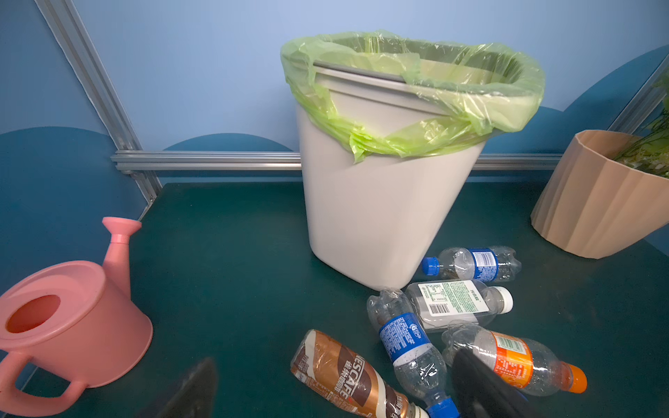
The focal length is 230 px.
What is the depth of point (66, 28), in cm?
37.1
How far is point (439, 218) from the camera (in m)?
0.29
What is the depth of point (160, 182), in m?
0.57
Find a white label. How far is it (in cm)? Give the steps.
Position in the image: (451, 298)
Endpoints: (452, 281), (454, 314)
Span in pixels = √((454 - 452)² + (314 - 281)²) = 33 px
Actual span ≈ 5.0 cm
Distance = focal length × actual span / span in pixels = 230 × 5.0 / 33 = 34.8 cm
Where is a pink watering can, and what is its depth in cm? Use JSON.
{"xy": [75, 328], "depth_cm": 23.0}
